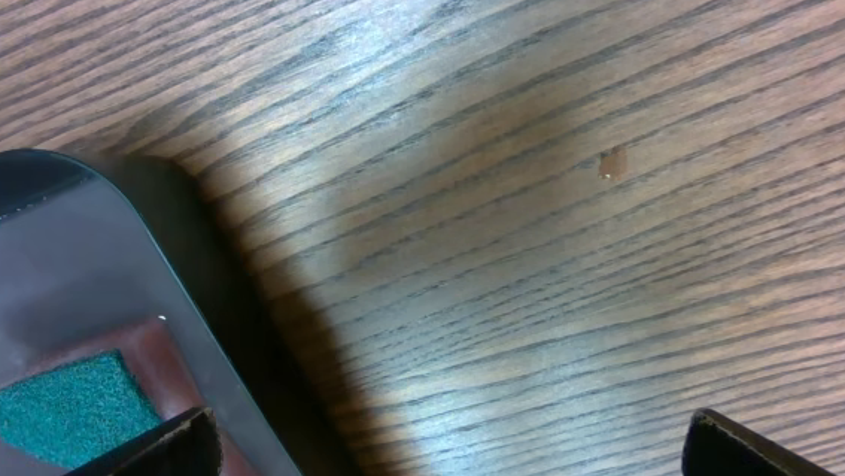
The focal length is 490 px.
Across and up/down, how far is the small crumb at pixel (614, 155) from where the TCP is pointing? Answer: 5.3 centimeters to the right / 3.6 centimeters up
Give me the range from the camera to the green sponge at pixel (69, 414). Answer: 15.5 centimeters
Would a move to the left bring the gripper in line with the green sponge at pixel (69, 414)? Answer: yep
How far does the arm still need to advance before the fingertips are even with the small crumb at pixel (614, 155)? Answer: 8.3 centimeters
